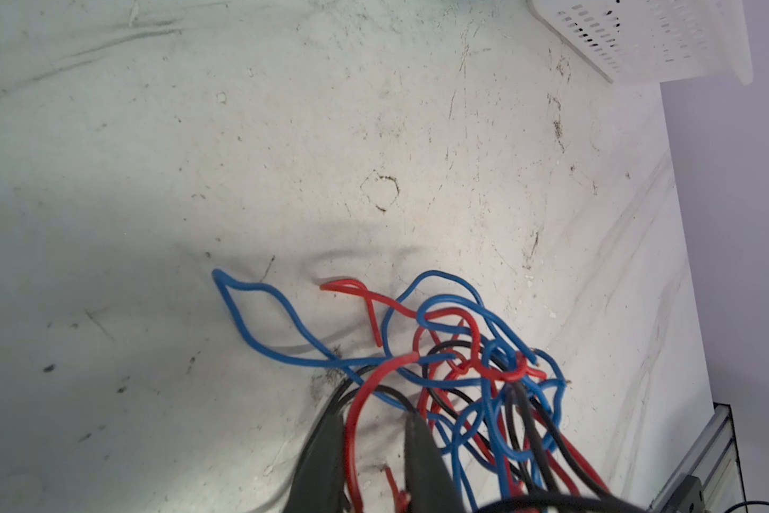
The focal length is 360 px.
The white basket located at (647, 9) left of the jaws? Write 1 for yes and 0 for no. 0
what vertical direction in the picture gets the gripper away from the white basket located at (647, 9), down or up? down
do the fingertips undershoot the white basket located at (647, 9) when the gripper goes 20 centimetres forward? Write 1 for yes and 0 for no. 1
